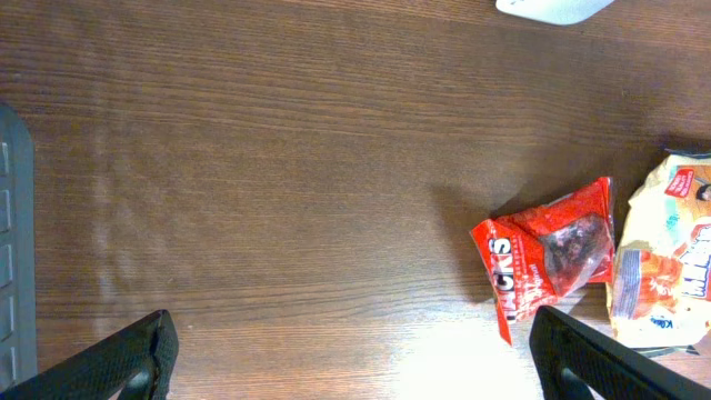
the crinkly orange-and-cream plastic snack bag @ column 658, row 290 lateral displacement = 303 millimetres right.
distance camera to the crinkly orange-and-cream plastic snack bag @ column 658, row 290 = 359 millimetres.
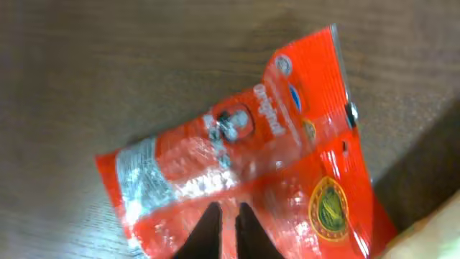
the crinkly orange-and-cream plastic snack bag @ column 266, row 153 lateral displacement = 19 millimetres right.
distance camera to the crinkly orange-and-cream plastic snack bag @ column 266, row 153 = 116 millimetres.
